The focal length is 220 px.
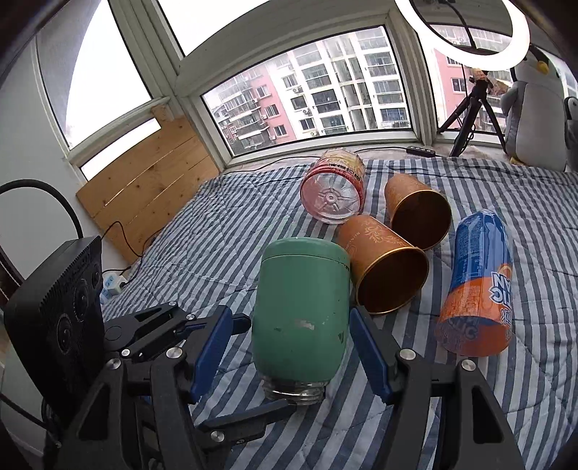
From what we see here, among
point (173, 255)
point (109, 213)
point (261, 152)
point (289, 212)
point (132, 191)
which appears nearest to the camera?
point (289, 212)

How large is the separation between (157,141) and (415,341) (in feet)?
2.574

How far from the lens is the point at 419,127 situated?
407 millimetres

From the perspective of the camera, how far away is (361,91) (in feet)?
1.473

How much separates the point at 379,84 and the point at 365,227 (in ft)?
1.574

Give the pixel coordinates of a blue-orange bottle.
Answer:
(480,286)

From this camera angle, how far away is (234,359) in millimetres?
211

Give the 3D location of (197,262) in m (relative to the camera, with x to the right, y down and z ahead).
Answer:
(-0.162, 0.021, 0.370)

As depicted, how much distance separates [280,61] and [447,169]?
0.509m

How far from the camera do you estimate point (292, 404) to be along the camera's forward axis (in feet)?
0.350

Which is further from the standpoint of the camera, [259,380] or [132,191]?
[132,191]

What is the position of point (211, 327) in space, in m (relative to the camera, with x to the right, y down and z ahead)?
(-0.037, 0.036, 0.096)

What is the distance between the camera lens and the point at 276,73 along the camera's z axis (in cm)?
48.8

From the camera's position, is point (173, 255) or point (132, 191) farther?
point (132, 191)

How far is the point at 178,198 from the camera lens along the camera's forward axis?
0.644 metres

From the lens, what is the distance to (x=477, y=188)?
0.245 meters

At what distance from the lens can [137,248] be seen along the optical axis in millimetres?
540

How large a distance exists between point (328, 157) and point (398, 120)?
13.69 inches

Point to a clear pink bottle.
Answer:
(334, 193)
